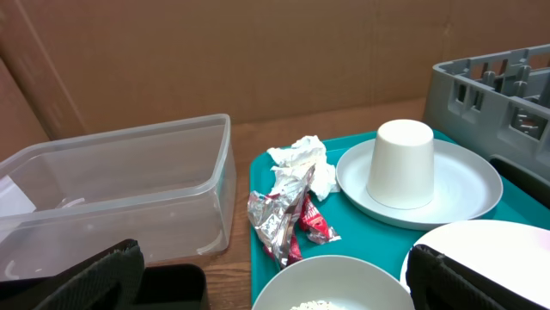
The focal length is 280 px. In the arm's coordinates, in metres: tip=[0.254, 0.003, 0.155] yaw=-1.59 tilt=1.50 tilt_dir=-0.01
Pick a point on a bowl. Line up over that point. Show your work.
Bowl: pixel (337, 279)
Spot straight below the gripper: below the picture
Offset right in the picture ~ 0.034 m
Offset up in the picture ~ 0.081 m
Picture right, in the arm's axes = (cos(yaw), sin(yaw)) = (cos(-1.59), sin(-1.59)) = (-0.019, -1.000)
Picture up, in the arm's axes = (-sin(yaw), cos(yaw)) = (1.000, -0.019)
Move = offset right * picture right + offset up * picture up = 0.034 * (-0.019, -1.000) + 0.081 * (1.000, -0.019) = (0.080, -0.036) m
New position = tip + move = (0.254, 0.003) + (0.080, -0.036) = (0.334, -0.033) m
Distance to move = sqrt(0.080**2 + (-0.036)**2) = 0.088 m
Lined up before moving (within 0.02 m)? 0.088 >= 0.02, so no
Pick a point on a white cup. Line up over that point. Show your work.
White cup: pixel (400, 185)
Spot straight below the gripper: below the picture
Offset right in the picture ~ 0.122 m
Offset up in the picture ~ 0.185 m
Picture right, in the arm's axes = (cos(yaw), sin(yaw)) = (cos(-1.59), sin(-1.59)) = (-0.019, -1.000)
Picture up, in the arm's axes = (-sin(yaw), cos(yaw)) = (1.000, -0.019)
Move = offset right * picture right + offset up * picture up = 0.122 * (-0.019, -1.000) + 0.185 * (1.000, -0.019) = (0.183, -0.126) m
New position = tip + move = (0.254, 0.003) + (0.183, -0.126) = (0.437, -0.123) m
Distance to move = sqrt(0.183**2 + (-0.126)**2) = 0.222 m
Lined up before moving (within 0.02 m)? 0.222 >= 0.02, so no
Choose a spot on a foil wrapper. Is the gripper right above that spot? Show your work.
Foil wrapper: pixel (273, 209)
Spot straight below the gripper: below the picture
Offset right in the picture ~ -0.018 m
Offset up in the picture ~ 0.160 m
Picture right, in the arm's axes = (cos(yaw), sin(yaw)) = (cos(-1.59), sin(-1.59)) = (-0.019, -1.000)
Picture up, in the arm's axes = (-sin(yaw), cos(yaw)) = (1.000, -0.019)
Move = offset right * picture right + offset up * picture up = -0.018 * (-0.019, -1.000) + 0.160 * (1.000, -0.019) = (0.160, 0.015) m
New position = tip + move = (0.254, 0.003) + (0.160, 0.015) = (0.414, 0.018) m
Distance to move = sqrt(0.160**2 + 0.015**2) = 0.161 m
Lined up (within 0.02 m)? 0.161 >= 0.02, so no
